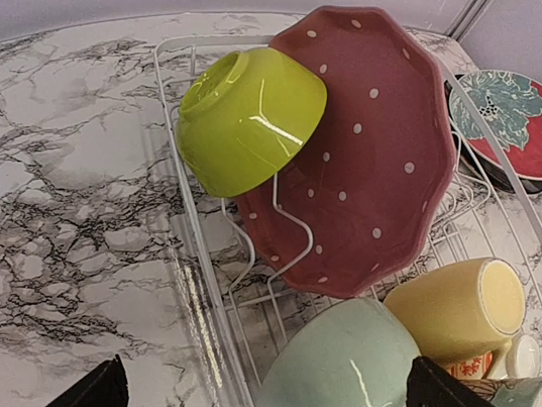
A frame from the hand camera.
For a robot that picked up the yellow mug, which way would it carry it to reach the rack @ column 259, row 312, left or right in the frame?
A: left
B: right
A
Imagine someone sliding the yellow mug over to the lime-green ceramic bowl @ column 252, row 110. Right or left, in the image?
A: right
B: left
B
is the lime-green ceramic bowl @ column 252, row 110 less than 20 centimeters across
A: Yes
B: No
A
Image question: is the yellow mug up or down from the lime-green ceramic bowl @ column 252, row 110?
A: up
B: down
B
